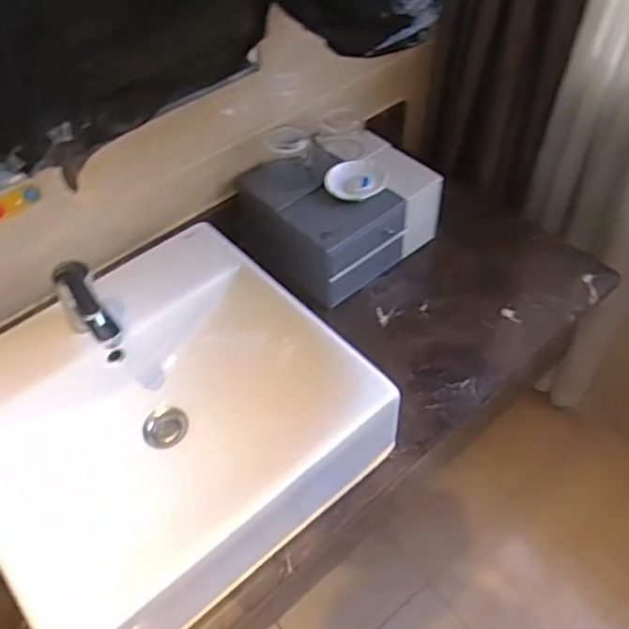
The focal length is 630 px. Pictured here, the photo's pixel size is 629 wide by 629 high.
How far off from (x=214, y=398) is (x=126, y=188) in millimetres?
337

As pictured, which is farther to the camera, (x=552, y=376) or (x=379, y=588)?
(x=552, y=376)

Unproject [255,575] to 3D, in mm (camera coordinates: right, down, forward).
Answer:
(-70, 313, 752)

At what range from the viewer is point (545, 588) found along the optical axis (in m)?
1.668

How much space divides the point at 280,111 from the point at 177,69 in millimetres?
265

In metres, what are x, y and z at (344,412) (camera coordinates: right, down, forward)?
(0.037, 0.122, 0.781)

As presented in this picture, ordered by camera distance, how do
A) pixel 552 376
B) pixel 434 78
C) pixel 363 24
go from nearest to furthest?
pixel 363 24 < pixel 434 78 < pixel 552 376

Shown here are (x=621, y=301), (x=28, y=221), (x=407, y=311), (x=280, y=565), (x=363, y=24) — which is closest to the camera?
(x=363, y=24)

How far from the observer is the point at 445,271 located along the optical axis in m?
1.146

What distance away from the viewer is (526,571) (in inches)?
66.82

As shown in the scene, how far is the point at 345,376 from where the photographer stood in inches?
31.08

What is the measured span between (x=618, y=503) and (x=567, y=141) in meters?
0.944

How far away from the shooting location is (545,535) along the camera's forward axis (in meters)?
1.679

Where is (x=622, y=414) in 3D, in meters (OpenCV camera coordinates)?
(0.743, 0.241, 1.515)

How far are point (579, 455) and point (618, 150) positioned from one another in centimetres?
84.8

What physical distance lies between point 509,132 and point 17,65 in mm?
874

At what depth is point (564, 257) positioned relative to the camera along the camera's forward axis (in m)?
1.080

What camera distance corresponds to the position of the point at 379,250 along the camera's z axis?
102.5 centimetres

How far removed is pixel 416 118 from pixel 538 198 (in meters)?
0.293

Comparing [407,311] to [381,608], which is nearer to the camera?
[407,311]

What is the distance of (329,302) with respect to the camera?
1.013 m

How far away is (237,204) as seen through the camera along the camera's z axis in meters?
1.079

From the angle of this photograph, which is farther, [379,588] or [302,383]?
[379,588]
